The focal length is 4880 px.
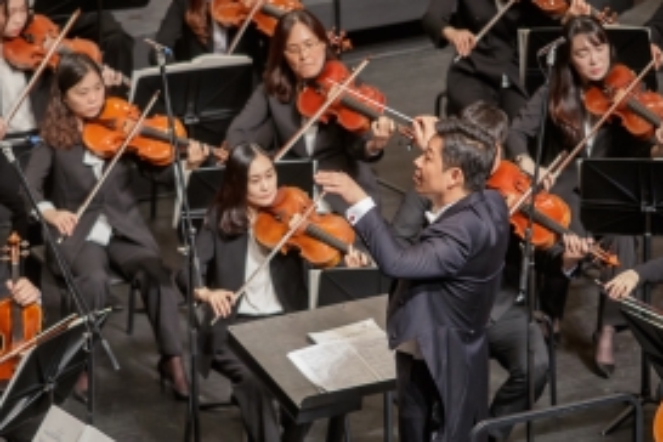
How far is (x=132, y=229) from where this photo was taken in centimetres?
1753

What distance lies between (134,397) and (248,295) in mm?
1272

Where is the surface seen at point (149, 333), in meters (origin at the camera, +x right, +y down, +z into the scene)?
(-0.69, 0.43, 18.45)

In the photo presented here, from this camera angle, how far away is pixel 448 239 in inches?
500

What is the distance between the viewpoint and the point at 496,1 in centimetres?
1925

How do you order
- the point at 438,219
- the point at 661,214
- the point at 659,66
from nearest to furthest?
the point at 438,219 < the point at 661,214 < the point at 659,66

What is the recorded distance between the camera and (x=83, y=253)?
1721 cm

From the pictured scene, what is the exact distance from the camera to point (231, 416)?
17273 millimetres

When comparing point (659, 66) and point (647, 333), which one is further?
point (659, 66)

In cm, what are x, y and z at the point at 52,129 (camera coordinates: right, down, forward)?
(-99, -32, 1728)

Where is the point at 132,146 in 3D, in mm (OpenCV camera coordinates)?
(-704, -262, 17251)

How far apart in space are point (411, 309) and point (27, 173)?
466 cm

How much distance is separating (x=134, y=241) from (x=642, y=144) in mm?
1896

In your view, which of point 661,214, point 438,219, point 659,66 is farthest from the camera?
point 659,66

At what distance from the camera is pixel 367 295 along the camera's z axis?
1553cm

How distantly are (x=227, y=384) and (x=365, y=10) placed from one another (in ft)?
15.7

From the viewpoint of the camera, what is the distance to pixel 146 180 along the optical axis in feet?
66.6

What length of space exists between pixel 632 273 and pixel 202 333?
5.38 ft

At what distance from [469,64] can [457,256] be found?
22.1 feet

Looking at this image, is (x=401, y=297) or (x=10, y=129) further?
(x=10, y=129)

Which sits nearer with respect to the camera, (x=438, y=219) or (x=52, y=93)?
(x=438, y=219)

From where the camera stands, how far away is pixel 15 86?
59.8ft

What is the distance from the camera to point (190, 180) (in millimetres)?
16907
